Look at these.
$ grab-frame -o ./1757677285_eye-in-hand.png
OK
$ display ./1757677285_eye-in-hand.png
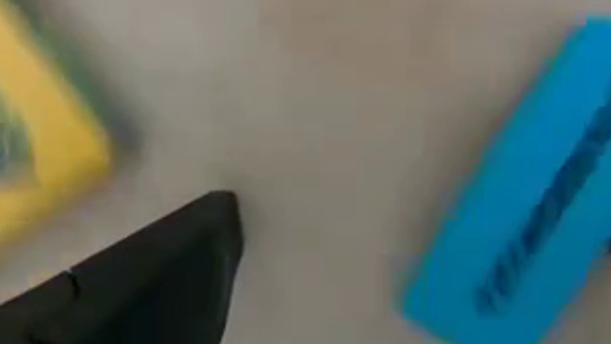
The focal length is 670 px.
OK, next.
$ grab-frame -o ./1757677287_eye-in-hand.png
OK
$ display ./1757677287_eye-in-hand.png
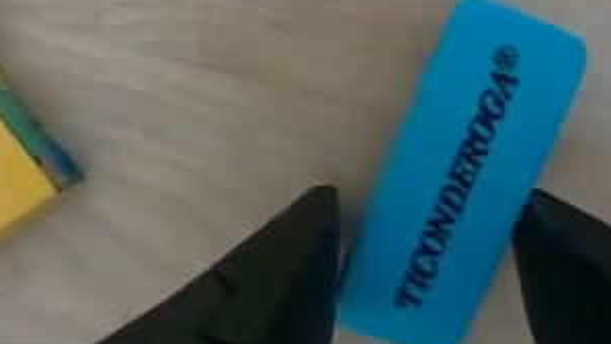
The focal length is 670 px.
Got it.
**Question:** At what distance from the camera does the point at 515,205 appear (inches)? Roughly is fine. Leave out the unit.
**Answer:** 4

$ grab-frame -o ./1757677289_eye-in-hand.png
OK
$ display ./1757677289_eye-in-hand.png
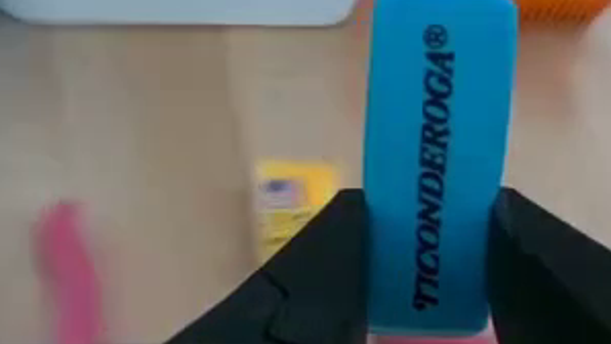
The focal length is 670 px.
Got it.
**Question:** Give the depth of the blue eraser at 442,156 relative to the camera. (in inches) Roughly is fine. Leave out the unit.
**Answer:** 4

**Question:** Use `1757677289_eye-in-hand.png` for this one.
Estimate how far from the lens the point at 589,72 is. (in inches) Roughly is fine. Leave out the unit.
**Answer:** 15

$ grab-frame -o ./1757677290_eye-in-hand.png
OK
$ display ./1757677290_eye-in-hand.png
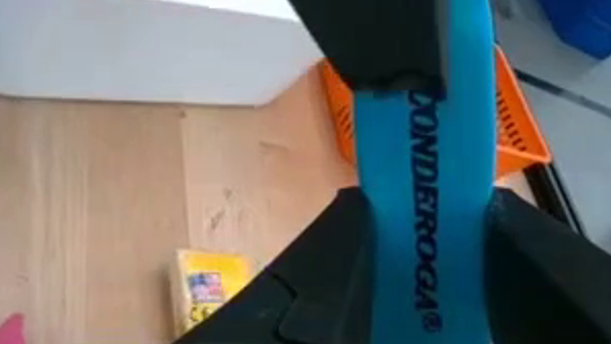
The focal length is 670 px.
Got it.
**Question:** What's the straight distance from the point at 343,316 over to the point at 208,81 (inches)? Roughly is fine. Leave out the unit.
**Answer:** 11

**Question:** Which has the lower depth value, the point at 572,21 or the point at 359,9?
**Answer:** point at 359,9

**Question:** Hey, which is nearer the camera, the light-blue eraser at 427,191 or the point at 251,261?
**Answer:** light-blue eraser at 427,191

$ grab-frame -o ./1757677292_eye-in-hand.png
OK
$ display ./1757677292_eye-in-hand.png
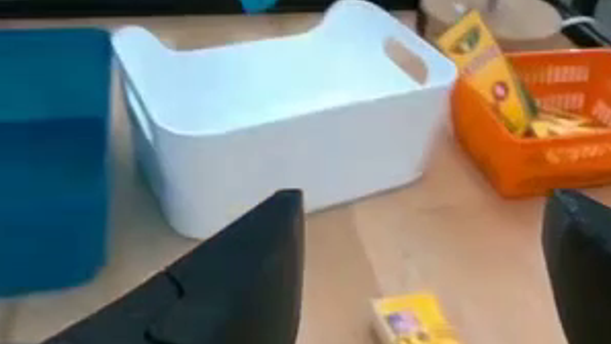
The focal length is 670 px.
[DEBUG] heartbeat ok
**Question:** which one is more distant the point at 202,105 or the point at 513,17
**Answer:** point at 513,17

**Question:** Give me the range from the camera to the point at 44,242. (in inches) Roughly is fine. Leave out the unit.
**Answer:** 13

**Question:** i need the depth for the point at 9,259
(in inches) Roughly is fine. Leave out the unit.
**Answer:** 13

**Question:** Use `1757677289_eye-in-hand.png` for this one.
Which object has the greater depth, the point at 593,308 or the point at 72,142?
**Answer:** point at 72,142

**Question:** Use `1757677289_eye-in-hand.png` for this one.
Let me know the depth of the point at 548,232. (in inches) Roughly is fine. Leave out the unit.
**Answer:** 3

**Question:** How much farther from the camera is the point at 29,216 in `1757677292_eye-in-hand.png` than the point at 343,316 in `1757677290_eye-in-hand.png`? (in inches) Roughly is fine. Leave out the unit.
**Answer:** 10

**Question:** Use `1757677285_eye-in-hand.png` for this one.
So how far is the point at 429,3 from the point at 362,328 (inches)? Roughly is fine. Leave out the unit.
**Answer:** 2

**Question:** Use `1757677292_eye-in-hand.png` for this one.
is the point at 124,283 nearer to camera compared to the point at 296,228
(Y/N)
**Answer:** N

